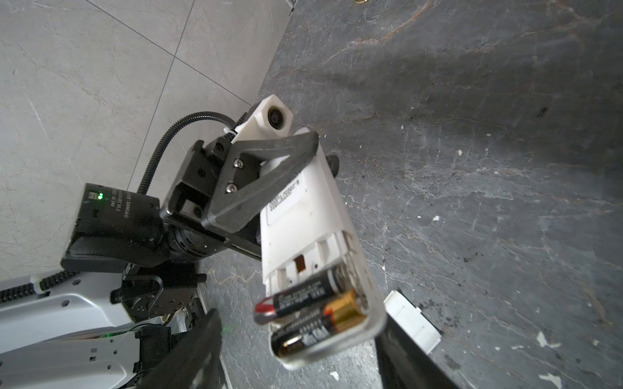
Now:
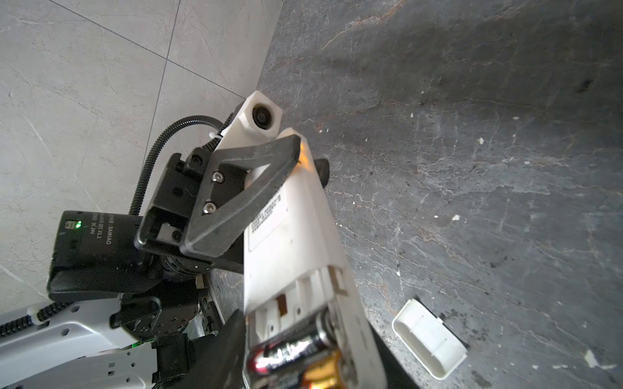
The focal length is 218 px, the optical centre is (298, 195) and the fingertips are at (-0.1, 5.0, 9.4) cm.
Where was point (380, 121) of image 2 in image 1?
[374, 130]
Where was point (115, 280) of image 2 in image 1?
[128, 251]
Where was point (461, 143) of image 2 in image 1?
[443, 154]
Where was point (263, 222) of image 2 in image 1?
[281, 202]
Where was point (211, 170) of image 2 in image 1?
[233, 157]
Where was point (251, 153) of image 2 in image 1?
[272, 145]
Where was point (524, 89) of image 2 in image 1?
[495, 111]
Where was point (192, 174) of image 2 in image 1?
[215, 159]
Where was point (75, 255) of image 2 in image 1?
[95, 223]
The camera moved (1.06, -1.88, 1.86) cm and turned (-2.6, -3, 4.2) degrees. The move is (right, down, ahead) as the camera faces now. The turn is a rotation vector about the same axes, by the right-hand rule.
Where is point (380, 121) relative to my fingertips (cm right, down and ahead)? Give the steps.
Same point in image 1: (374, 130)
Lens distortion: small
With the camera's turn undone = (374, 130) rotated by (2.6, 3, -4.2) degrees = (383, 112)
Parallax in y = 112 - 121 = -9 px, too small to triangulate
Estimated depth ≈ 27.6 cm
Right of the camera ≈ 10.4 cm
Down from the camera ≈ -8.8 cm
Offset = (right, down, depth) - fingertips = (10.4, -8.8, 27.6) - (-0.1, 5.0, 9.4) = (10.5, -13.8, 18.2) cm
Is that point where the fingertips would close? no
